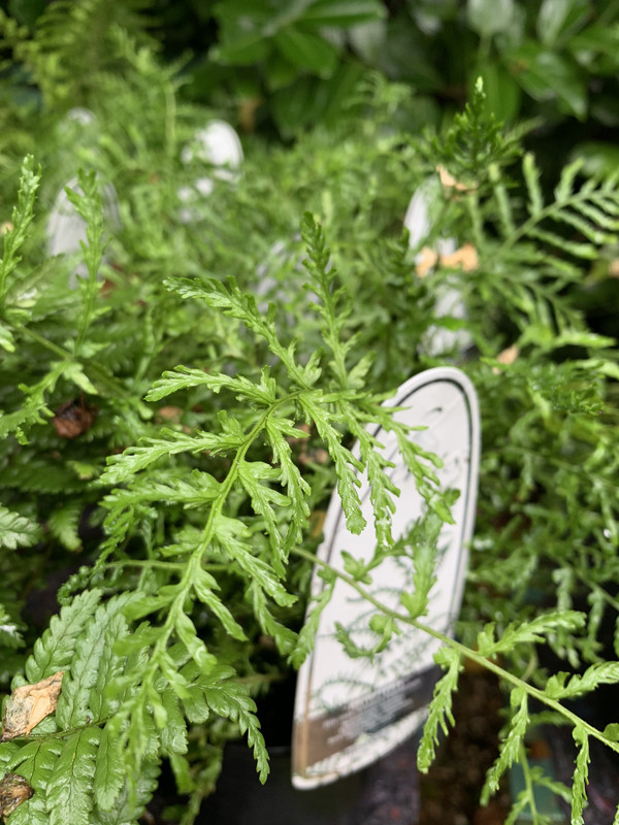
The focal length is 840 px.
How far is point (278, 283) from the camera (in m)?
0.267
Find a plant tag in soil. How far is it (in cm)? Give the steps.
Position in the image: (406, 664)
Edge pixels: (326, 782), (459, 370)
Size in pixels = √((459 − 326)² + (782 − 370)²) = 433 px
True size ≈ 12.0 cm
Depth = focal length × true size ÷ size in pixels = 840 × 12.0 ÷ 433 = 23.3 cm
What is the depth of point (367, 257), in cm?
26.1
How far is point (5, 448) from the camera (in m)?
0.216
